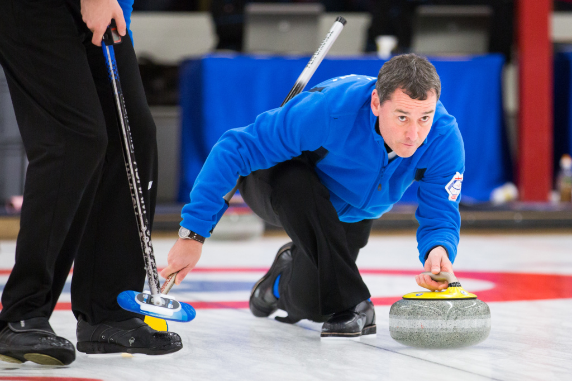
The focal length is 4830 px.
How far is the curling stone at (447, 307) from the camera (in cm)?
1357.2
